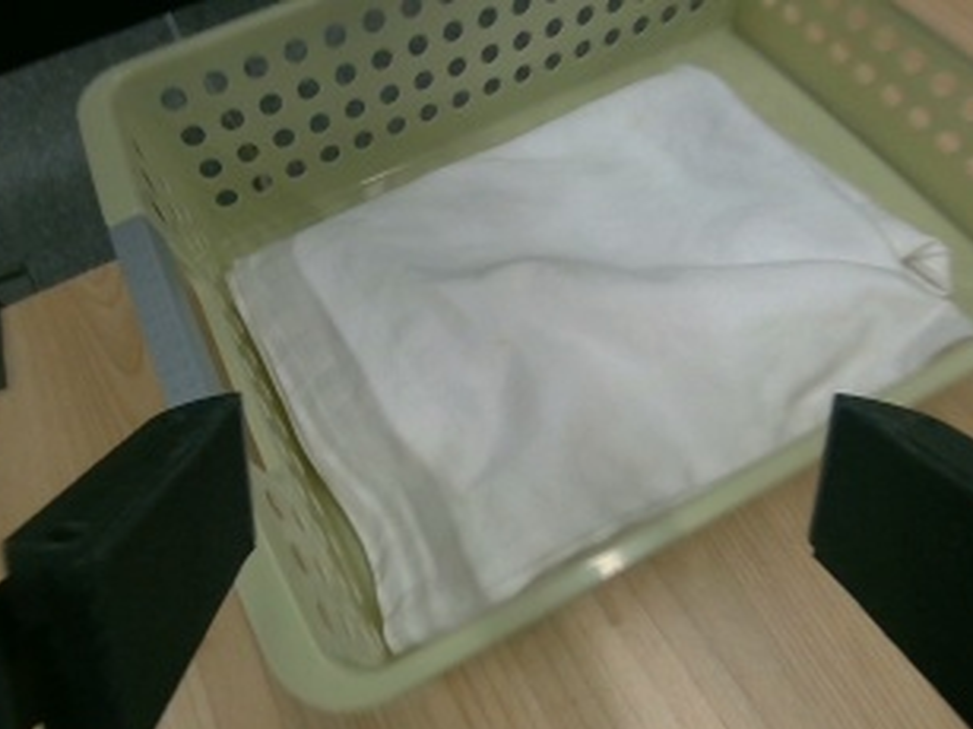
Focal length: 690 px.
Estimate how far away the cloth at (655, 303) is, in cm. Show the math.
Physical size ≈ 22.1 cm
Endpoints: (312, 458), (873, 206)
Size in the image = √((873 − 312)² + (458 − 206)²) = 615 px
Depth = focal length × physical size ÷ size in the image = 690 × 22.1 ÷ 615 = 24.8 cm
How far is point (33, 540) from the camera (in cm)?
5.9
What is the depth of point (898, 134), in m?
0.276
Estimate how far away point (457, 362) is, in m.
0.227
